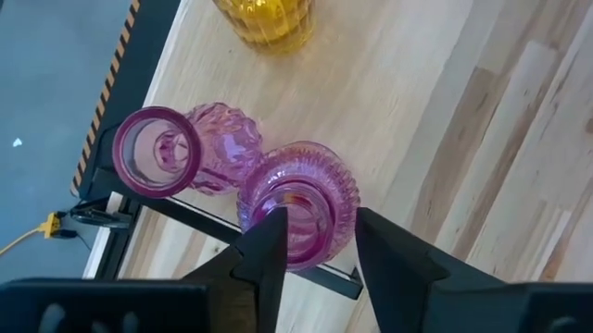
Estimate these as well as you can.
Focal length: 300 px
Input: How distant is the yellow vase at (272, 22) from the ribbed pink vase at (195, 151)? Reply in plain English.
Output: Straight line: 3.7 inches.
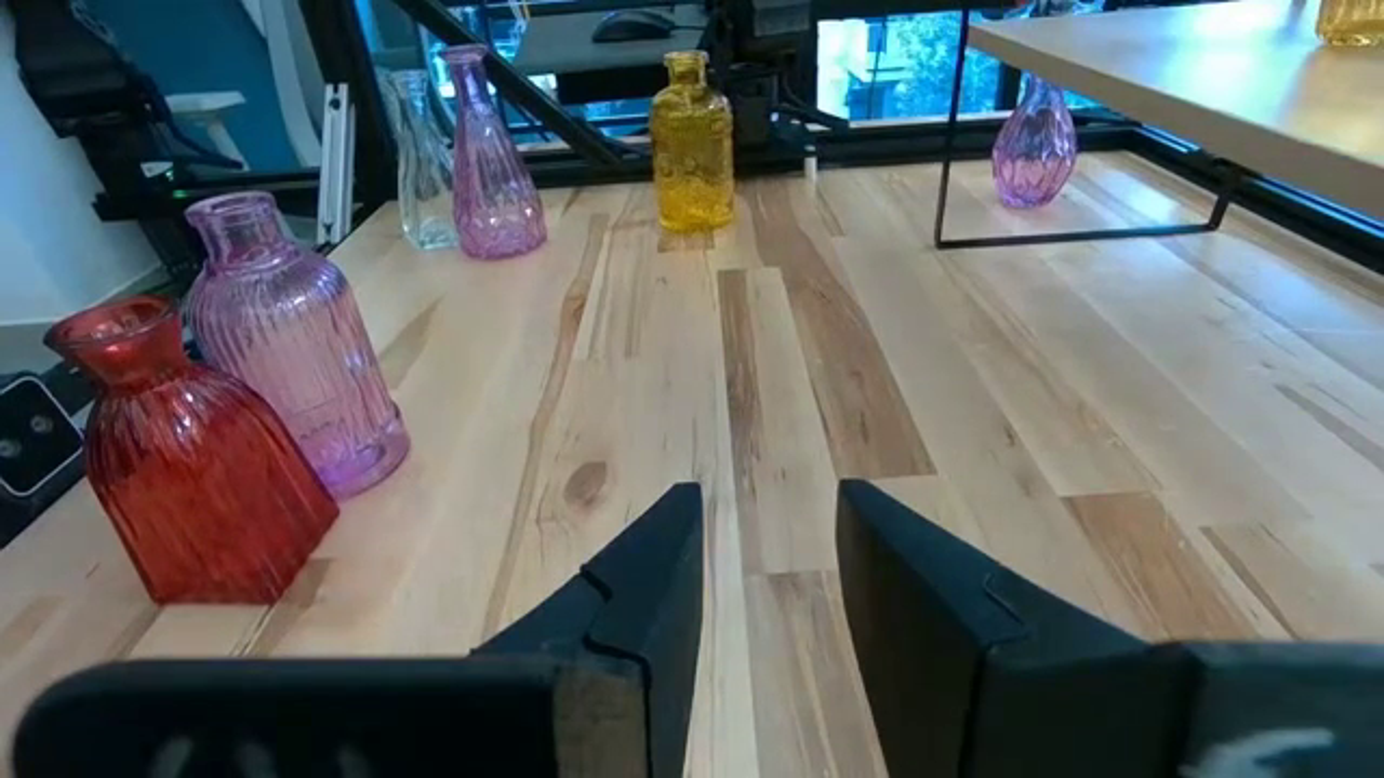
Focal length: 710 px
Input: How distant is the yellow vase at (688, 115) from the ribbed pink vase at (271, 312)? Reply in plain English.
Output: Straight line: 13.3 inches.
